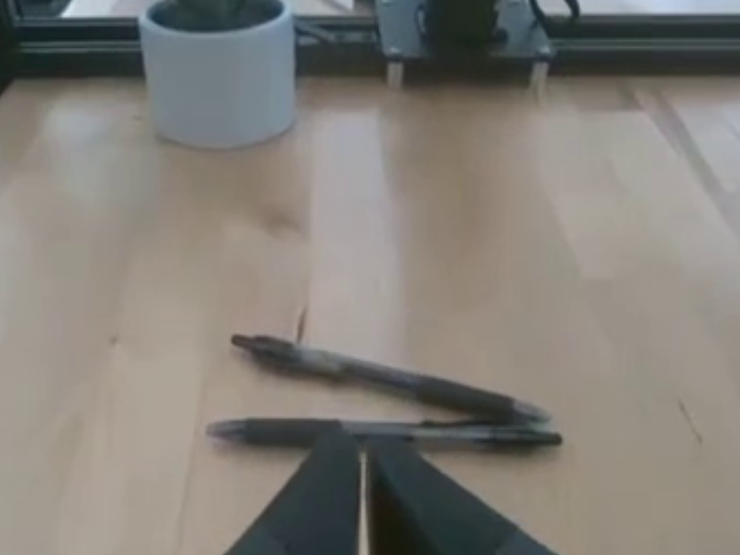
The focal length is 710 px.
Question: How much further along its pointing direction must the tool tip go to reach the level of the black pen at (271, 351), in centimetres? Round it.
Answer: ~21 cm

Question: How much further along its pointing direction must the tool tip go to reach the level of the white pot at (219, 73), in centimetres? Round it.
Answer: ~38 cm

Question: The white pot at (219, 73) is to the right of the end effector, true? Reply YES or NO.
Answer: NO

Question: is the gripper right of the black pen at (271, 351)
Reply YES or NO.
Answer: YES

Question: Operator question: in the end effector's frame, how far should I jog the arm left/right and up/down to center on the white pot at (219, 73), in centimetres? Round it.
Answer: 6 cm left and 7 cm up

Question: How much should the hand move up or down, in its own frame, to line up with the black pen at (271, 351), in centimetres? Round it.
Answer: 6 cm down

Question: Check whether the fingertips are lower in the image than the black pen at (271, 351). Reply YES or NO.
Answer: YES

